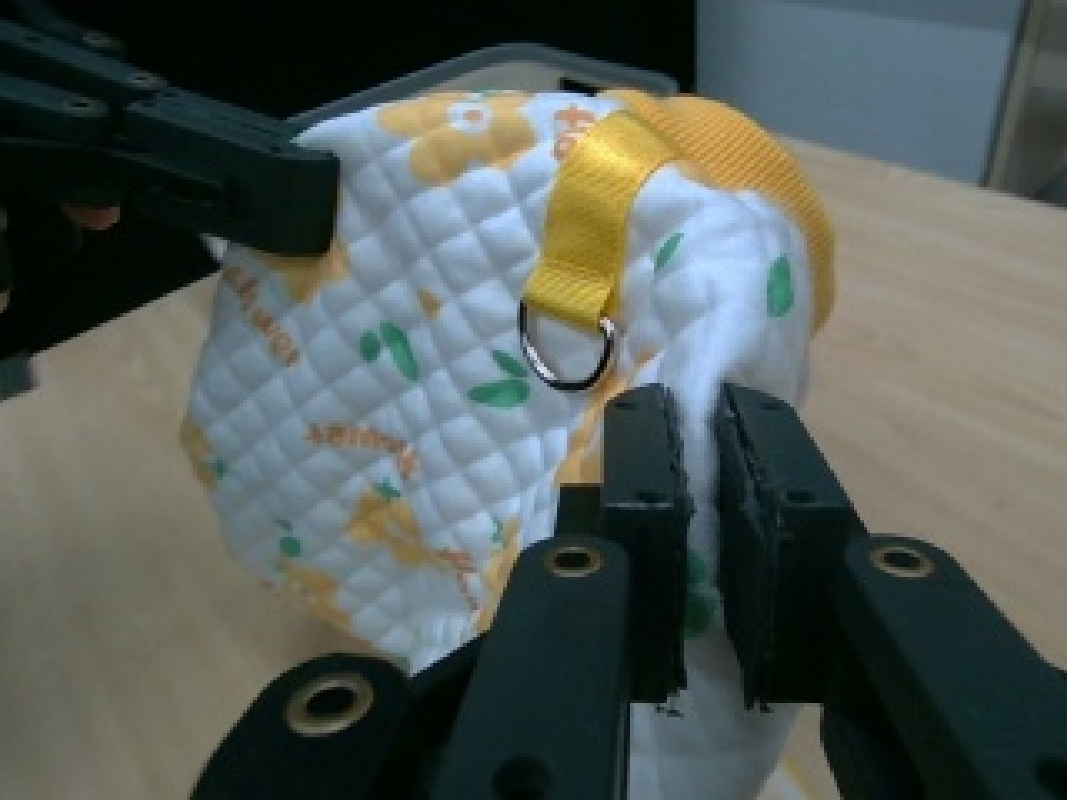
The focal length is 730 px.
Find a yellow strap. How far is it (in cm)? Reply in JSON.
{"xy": [621, 151], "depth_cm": 13.4}
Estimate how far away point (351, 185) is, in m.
0.153
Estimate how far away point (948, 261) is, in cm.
42.2
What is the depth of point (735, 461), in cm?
8.9
